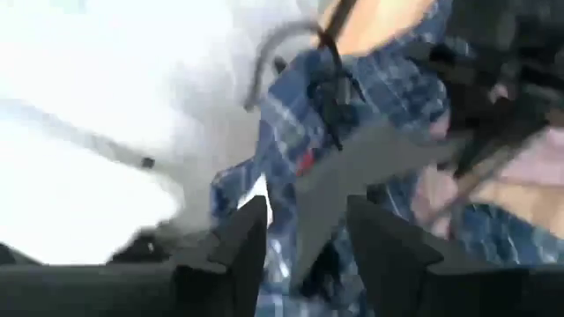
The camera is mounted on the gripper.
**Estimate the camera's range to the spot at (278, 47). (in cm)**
46 cm

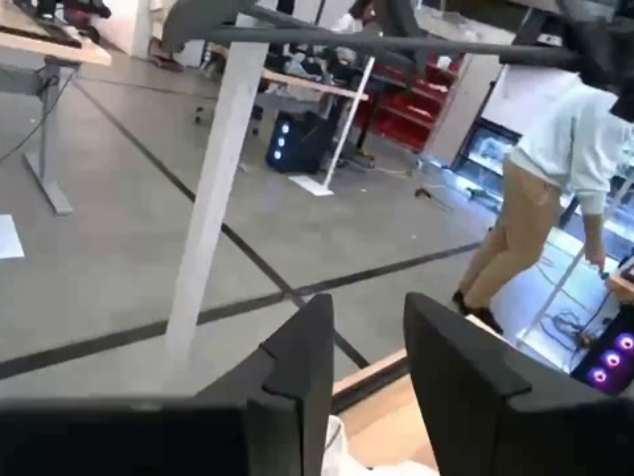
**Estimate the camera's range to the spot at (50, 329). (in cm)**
161 cm

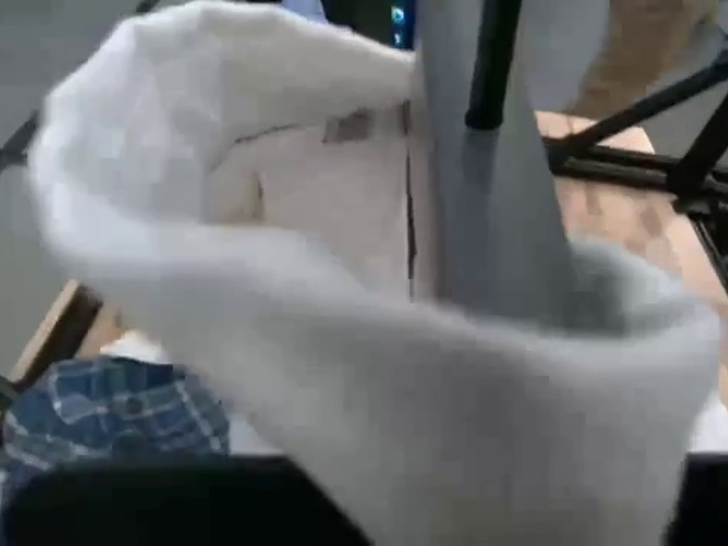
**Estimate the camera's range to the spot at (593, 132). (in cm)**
68 cm

